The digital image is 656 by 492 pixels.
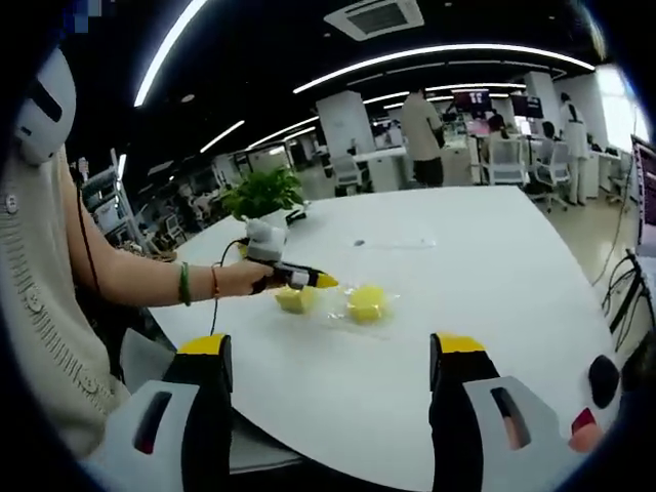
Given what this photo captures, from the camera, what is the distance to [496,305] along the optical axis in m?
0.319

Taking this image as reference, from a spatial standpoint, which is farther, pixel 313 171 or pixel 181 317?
pixel 313 171

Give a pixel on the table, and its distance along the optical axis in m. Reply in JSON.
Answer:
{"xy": [492, 267], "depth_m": 0.414}

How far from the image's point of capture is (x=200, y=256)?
3.718 ft

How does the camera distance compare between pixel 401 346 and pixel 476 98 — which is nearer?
pixel 401 346

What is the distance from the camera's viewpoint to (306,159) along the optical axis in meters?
5.657

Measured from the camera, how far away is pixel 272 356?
0.388m

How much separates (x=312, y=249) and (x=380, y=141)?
18.627ft

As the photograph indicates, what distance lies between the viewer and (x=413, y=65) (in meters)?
3.660

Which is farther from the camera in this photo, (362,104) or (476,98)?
(362,104)

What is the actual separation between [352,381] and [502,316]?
0.301 meters

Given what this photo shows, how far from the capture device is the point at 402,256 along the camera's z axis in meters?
0.584

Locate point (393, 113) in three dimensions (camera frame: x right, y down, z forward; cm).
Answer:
(184.5, -377.9, 534.6)

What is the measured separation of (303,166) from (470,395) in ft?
20.035

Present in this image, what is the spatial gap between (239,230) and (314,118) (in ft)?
16.965

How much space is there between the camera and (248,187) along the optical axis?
2.825 ft

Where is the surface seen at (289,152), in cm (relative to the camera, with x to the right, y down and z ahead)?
(-110.5, -246.2, 549.5)

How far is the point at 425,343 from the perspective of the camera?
319mm
